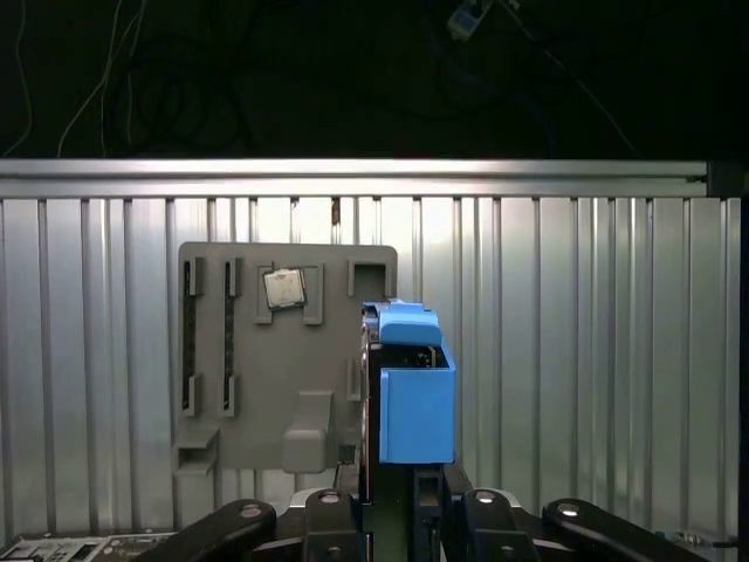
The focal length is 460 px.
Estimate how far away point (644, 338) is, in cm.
47.1
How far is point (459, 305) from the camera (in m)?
0.46
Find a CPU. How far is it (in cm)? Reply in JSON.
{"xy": [283, 288], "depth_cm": 43.1}
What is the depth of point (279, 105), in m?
1.23
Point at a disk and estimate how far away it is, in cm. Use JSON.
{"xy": [413, 392], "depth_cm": 11.5}
